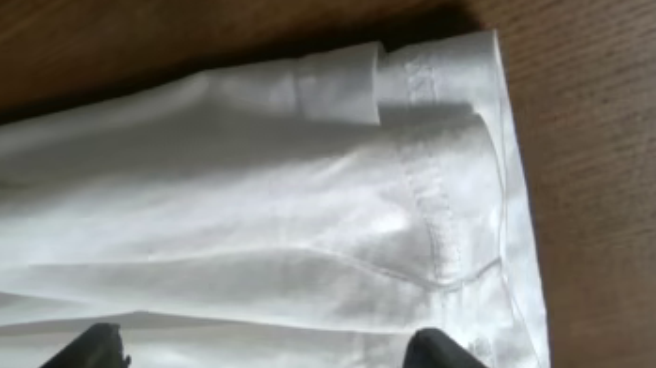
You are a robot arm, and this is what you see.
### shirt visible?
Yep

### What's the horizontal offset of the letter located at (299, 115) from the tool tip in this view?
I don't see any letter in this image.

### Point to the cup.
I can't see the cup here.

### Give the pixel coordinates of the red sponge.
I can't tell, because I don't see any red sponge.

